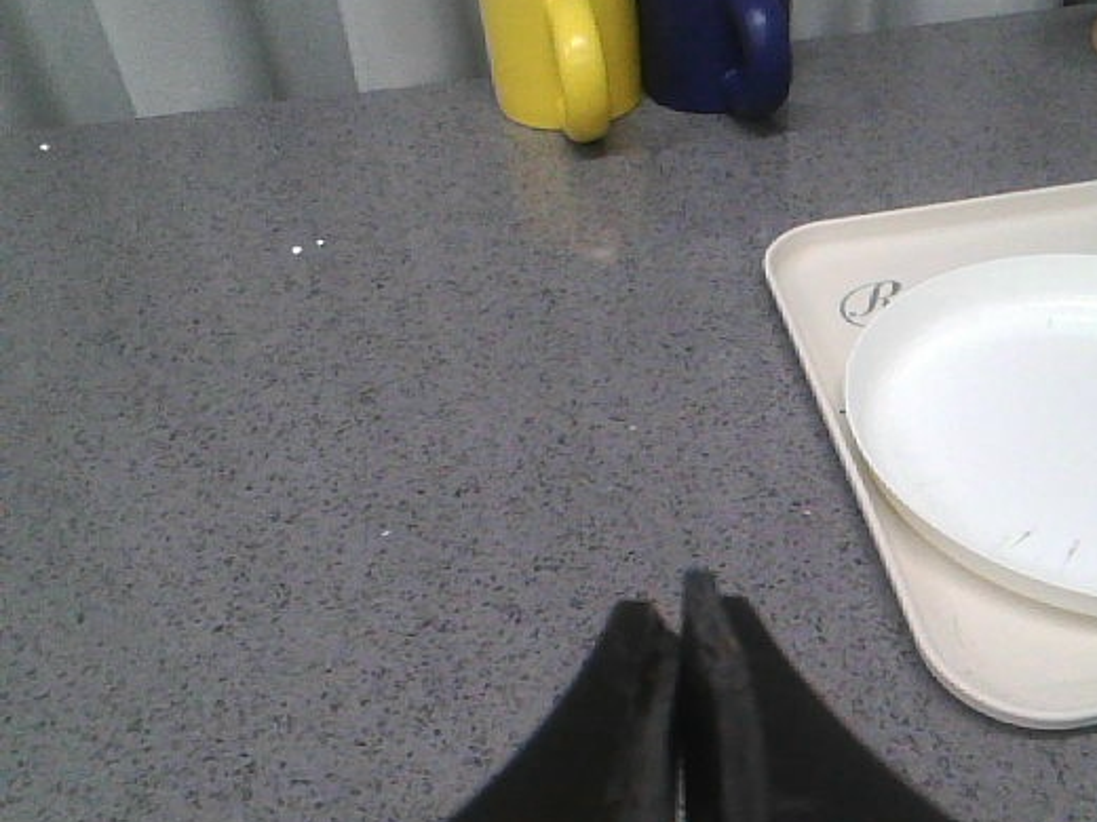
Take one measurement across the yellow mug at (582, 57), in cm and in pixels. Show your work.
True span ~ 8.2 cm
Endpoints: (490, 57), (638, 57)
Span in the image = 638 - 490 = 148 px
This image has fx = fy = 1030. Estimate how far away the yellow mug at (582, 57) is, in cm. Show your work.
Depth = focal length * true span / span in the image = 1030 * 8.2 / 148 = 57.1 cm
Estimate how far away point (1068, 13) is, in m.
0.672
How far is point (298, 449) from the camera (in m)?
0.400
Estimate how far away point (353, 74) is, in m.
0.649
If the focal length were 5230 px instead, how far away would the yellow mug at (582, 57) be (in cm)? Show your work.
Depth = focal length * true span / span in the image = 5230 * 8.2 / 148 = 289.8 cm
